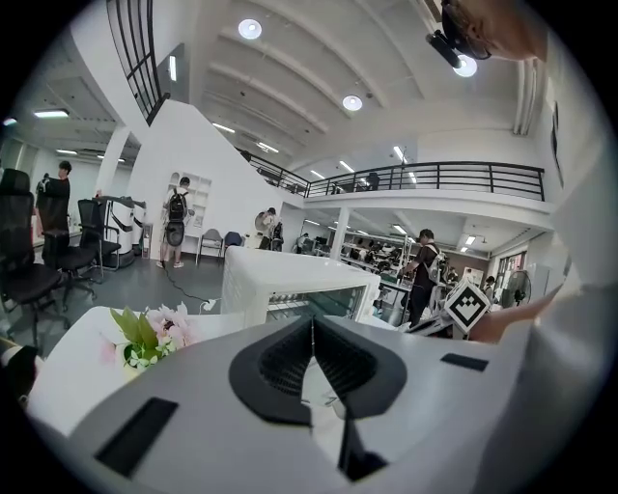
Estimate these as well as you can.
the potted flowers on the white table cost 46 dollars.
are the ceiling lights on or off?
the ceiling lights are on.
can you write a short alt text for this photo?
a fisheye view from a gripper in a bright, white two-level workspace with several people standing around.
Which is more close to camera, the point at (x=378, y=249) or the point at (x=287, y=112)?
point at (x=378, y=249)
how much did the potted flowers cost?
46 dollars
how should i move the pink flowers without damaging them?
hold them by the pot at the base and lift gently, keeping clear of the petals and leaves.
